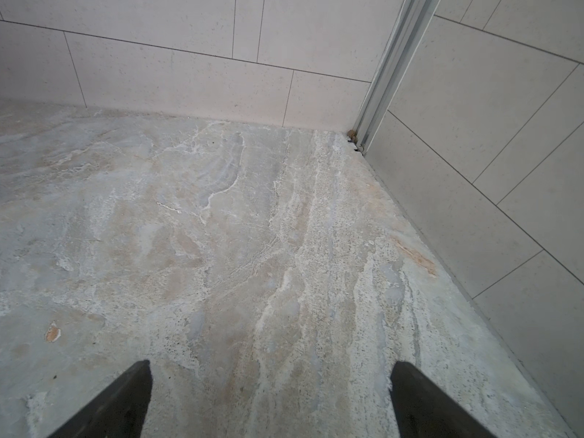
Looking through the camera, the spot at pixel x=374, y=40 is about 40.5 centimeters away.
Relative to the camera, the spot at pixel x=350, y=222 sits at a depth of 28.9 centimeters.
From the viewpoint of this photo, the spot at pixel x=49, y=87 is 31.2 centimeters away.
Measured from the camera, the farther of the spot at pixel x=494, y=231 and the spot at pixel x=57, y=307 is the spot at pixel x=494, y=231.
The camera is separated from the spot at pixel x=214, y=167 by 29.7 centimeters.
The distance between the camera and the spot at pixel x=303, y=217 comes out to 27.3 centimeters.
